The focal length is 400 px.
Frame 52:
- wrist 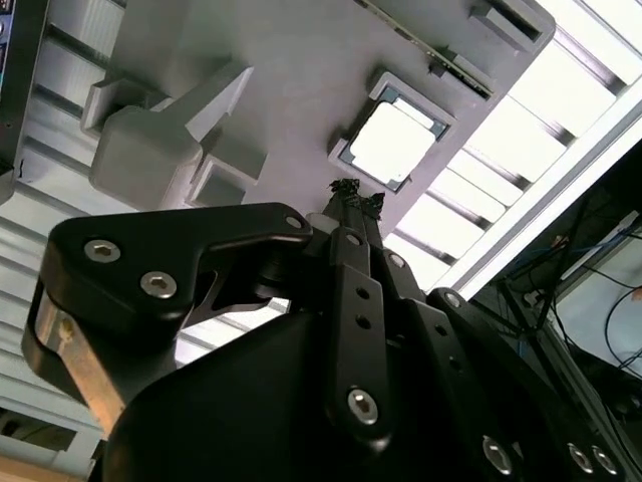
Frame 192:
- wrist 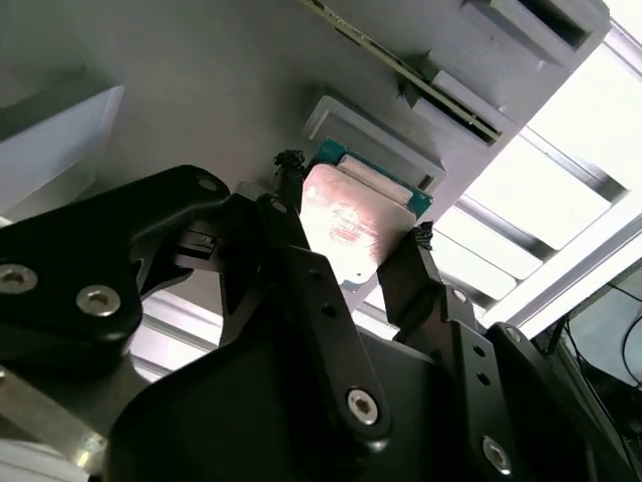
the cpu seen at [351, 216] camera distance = 5.5 inches
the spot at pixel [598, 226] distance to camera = 7.4 inches
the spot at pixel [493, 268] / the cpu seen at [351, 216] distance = 4.1 inches
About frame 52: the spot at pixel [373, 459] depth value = 2.4 inches
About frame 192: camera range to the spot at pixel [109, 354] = 2.4 inches
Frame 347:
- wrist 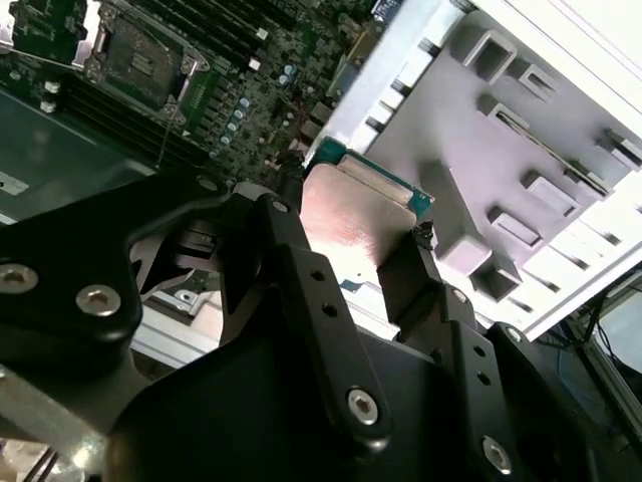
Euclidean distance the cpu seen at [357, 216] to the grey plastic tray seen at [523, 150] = 11.9 inches
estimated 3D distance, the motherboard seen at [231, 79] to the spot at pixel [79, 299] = 12.7 inches
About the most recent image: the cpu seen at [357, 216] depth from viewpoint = 5.6 inches
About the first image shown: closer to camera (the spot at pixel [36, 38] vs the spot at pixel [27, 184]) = the spot at pixel [36, 38]
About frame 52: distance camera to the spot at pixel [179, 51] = 9.4 inches
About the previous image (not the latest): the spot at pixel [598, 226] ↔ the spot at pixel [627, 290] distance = 45.6 inches
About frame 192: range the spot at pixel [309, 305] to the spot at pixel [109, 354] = 1.4 inches
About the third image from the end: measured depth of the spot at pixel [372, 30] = 9.0 inches
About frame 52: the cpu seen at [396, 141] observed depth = 9.8 inches
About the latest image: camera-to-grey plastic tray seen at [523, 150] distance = 14.7 inches
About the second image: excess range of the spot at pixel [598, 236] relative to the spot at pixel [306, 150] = 1.0 inches
